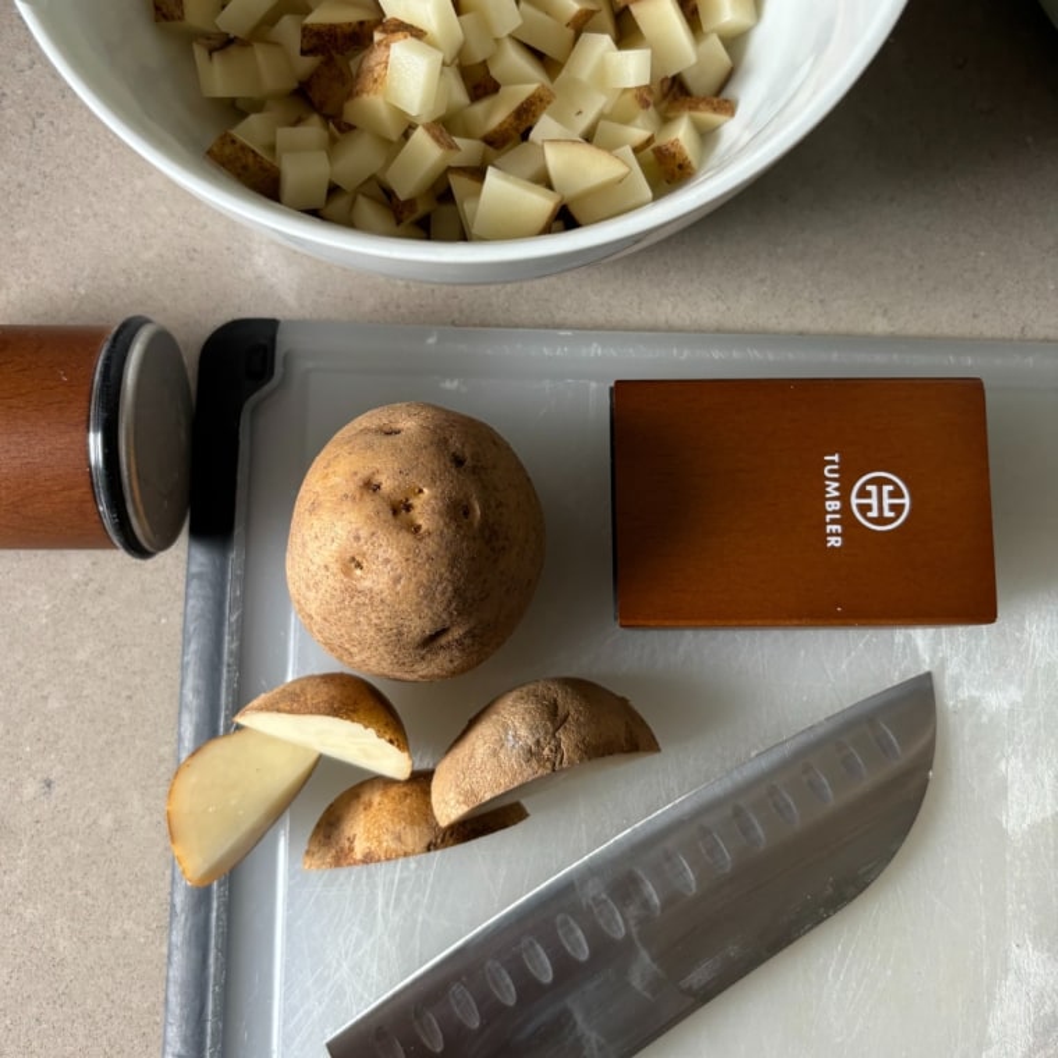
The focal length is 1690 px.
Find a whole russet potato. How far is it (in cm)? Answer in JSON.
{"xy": [415, 542], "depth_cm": 39.9}
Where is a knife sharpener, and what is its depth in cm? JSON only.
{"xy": [801, 501], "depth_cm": 44.9}
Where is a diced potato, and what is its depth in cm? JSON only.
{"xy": [512, 208], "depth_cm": 42.6}
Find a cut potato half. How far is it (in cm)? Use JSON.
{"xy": [535, 741], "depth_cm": 41.5}
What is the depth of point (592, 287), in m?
0.496
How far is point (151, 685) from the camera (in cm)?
48.1
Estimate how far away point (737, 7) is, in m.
0.435
